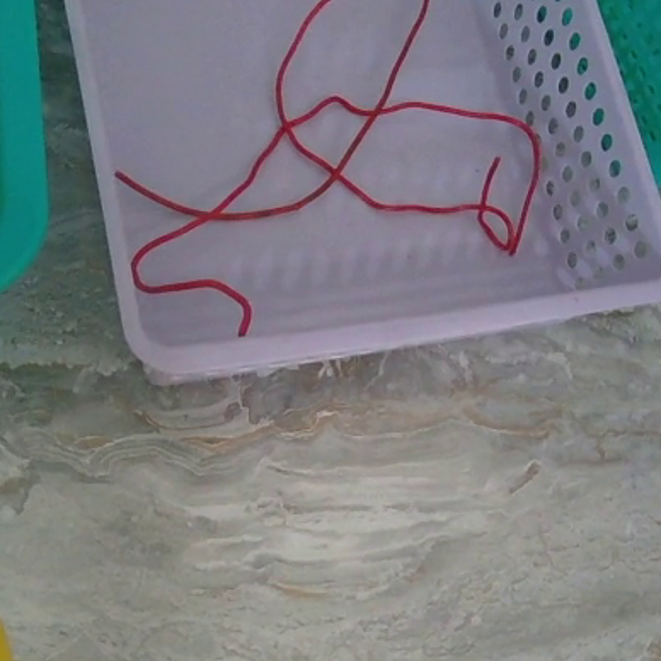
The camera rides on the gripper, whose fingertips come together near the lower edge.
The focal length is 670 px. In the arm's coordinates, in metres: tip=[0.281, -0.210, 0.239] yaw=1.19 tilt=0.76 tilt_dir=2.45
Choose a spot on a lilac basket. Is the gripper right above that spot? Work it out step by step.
Lilac basket: at (595, 208)
Spot straight below the gripper: (199, 604)
Error right in the image ~ 0.188 m
Error up in the image ~ 0.199 m
Image right, in the arm's axes = (cos(yaw), sin(yaw)) = (cos(1.19), sin(1.19)) = (0.372, 0.928)
Image up, in the arm's axes = (-sin(yaw), cos(yaw)) = (-0.928, 0.372)
Move = error right * image right + error up * image up = 0.188 * (0.372, 0.928) + 0.199 * (-0.928, 0.372) = (-0.115, 0.248) m
New position = tip + move = (0.281, -0.210) + (-0.115, 0.248) = (0.166, 0.038) m
Distance to move = sqrt((-0.115)**2 + 0.248**2) = 0.273 m
Lined up (within 0.02 m)? 0.273 >= 0.02, so no
